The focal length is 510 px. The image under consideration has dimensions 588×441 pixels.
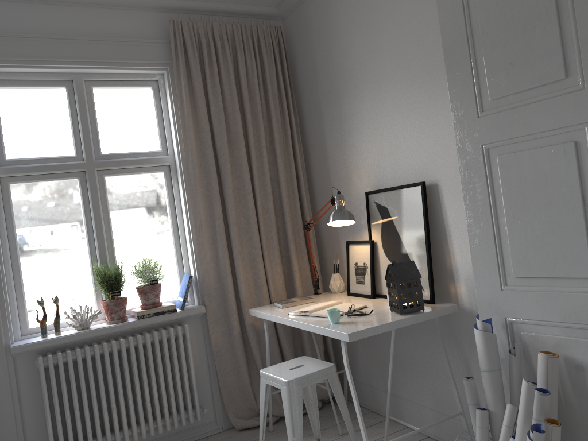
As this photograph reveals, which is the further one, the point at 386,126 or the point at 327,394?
the point at 327,394

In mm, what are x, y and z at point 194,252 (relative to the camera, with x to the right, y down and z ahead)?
(-640, 220, 3269)

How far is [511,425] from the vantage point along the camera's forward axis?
6.29ft

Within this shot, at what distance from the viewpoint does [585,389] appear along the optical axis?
1874 mm

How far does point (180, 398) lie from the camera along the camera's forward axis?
3.06m

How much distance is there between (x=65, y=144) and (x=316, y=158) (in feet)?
5.26

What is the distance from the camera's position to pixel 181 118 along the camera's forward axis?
321cm

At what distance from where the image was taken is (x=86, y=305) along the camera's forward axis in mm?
2962

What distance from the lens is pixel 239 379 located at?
10.7 feet

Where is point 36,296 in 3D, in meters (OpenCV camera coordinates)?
(-1.50, 0.45, 2.96)

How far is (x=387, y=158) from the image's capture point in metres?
2.86

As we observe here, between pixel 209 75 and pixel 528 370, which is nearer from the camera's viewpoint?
pixel 528 370

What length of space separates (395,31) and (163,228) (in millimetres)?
1859

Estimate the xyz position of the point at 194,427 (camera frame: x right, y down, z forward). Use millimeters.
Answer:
(-625, 1318, 3215)

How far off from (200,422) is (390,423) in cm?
119

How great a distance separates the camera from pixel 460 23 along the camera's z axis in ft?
6.93

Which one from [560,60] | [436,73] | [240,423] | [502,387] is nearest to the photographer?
[560,60]

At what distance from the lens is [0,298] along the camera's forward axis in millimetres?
2756

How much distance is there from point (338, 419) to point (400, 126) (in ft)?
6.07

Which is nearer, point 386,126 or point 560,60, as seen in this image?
point 560,60

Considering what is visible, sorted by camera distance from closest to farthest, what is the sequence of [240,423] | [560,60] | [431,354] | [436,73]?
[560,60], [436,73], [431,354], [240,423]

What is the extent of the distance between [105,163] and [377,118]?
5.47 ft

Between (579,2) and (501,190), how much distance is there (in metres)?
0.72
